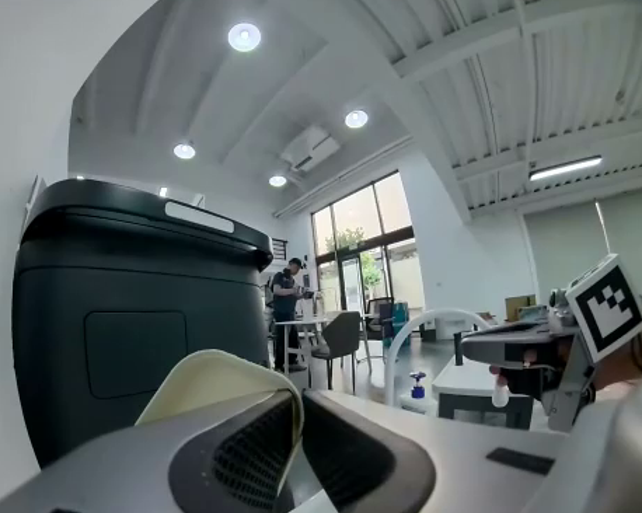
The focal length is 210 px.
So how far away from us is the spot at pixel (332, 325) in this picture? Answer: It's 6.0 ft away.
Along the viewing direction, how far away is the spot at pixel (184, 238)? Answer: It's roughly 1.0 ft from the lens.
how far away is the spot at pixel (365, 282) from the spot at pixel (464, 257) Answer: The distance is about 8.1 ft.
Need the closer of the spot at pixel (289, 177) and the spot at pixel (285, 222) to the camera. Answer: It looks like the spot at pixel (289, 177) is nearer.
